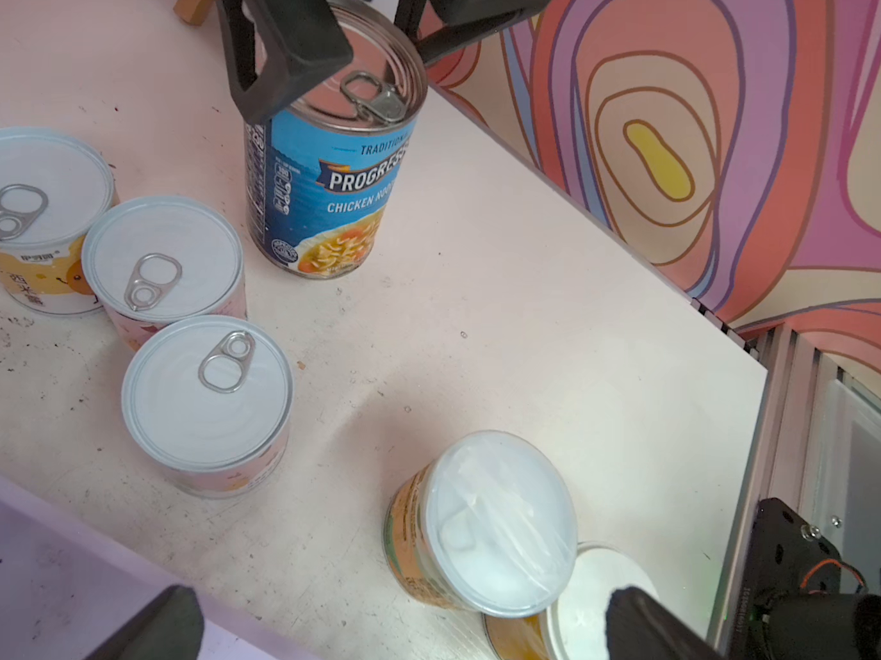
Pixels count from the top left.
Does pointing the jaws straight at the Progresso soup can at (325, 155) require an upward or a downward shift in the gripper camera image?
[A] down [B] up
B
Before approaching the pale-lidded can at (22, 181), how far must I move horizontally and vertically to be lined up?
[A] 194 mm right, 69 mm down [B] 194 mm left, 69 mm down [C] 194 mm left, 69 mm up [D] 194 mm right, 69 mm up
C
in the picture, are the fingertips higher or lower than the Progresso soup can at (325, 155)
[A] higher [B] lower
B
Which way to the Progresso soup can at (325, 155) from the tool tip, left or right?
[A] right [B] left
B
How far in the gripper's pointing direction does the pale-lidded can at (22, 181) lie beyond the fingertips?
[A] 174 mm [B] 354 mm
A
